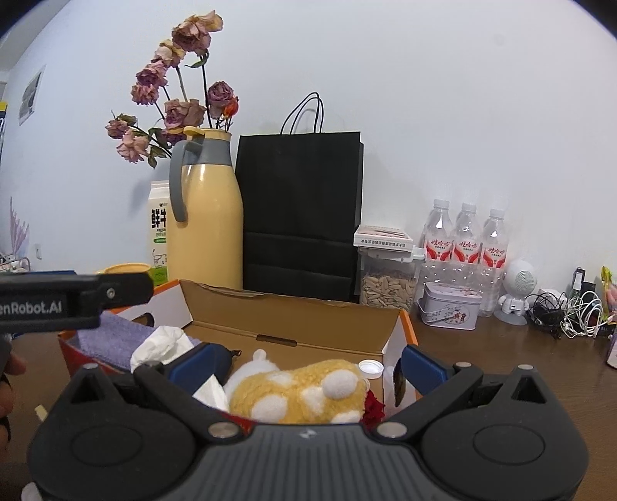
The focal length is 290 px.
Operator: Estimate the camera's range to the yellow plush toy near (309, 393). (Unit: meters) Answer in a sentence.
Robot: Looking through the camera, the yellow plush toy near (309, 393) is about 0.18 meters away.
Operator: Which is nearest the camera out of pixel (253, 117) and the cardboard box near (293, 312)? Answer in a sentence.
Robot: Looking at pixel (253, 117) and the cardboard box near (293, 312), what sits nearer the lens is the cardboard box near (293, 312).
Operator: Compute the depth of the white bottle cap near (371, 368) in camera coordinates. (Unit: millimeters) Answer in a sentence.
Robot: The white bottle cap near (371, 368) has a depth from the camera of 331 millimeters.
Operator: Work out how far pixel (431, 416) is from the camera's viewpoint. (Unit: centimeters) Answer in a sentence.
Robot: The distance from the camera to pixel (431, 416) is 6 centimeters.
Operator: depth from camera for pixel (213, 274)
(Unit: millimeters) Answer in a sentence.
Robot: From where the picture was taken, pixel (213, 274) is about 450 millimeters away.
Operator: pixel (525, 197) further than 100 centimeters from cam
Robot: no
